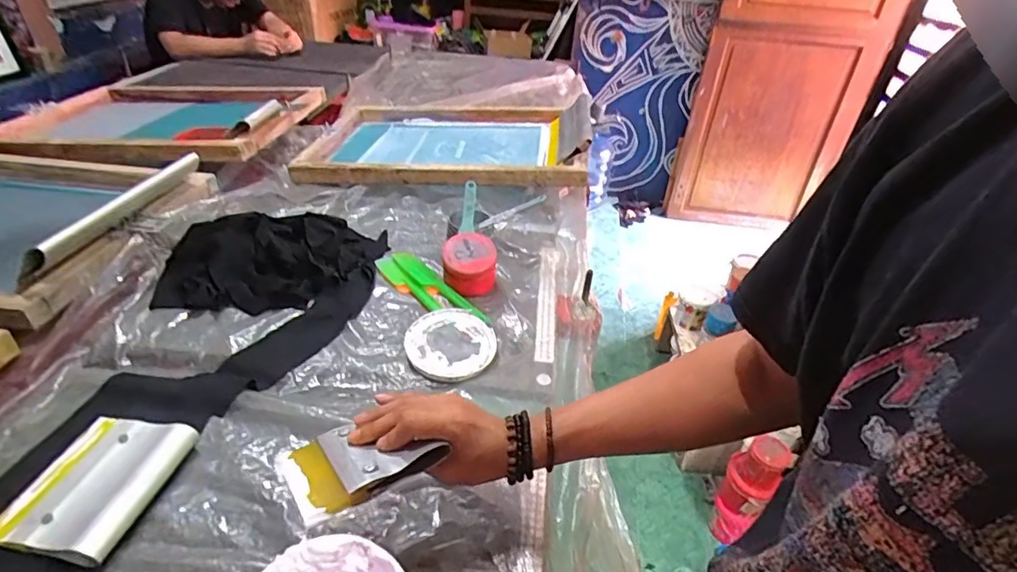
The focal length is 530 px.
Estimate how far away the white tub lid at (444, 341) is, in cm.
78.7
